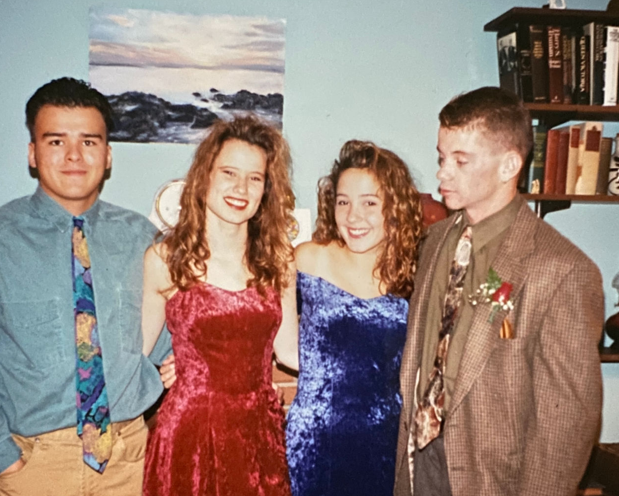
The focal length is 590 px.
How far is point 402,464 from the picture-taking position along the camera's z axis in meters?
1.83

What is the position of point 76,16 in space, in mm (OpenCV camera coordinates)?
(-989, -981, 2502)

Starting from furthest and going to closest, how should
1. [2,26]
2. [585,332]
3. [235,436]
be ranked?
[2,26], [235,436], [585,332]

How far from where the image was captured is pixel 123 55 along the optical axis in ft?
8.22

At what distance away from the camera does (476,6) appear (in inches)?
109

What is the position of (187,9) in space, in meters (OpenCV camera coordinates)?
(-0.53, -1.03, 2.56)

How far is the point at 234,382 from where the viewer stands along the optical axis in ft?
5.98

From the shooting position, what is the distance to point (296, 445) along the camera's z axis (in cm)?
190

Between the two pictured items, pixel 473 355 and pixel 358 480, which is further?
pixel 358 480

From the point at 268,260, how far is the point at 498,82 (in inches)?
60.5

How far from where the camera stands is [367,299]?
1967 millimetres

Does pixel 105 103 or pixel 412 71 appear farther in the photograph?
pixel 412 71

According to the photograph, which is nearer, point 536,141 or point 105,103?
point 105,103

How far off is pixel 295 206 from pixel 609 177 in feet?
4.53

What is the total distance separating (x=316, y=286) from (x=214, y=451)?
0.62 meters

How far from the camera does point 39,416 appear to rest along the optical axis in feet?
5.51

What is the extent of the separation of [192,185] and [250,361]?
0.61 metres

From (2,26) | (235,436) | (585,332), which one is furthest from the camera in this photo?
(2,26)

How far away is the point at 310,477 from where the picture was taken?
6.17ft

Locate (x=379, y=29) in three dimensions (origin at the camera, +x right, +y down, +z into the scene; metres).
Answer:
(0.32, -0.99, 2.71)

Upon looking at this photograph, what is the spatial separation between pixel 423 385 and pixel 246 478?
602mm

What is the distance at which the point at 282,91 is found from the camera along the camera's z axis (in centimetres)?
264

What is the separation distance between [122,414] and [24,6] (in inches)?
70.3
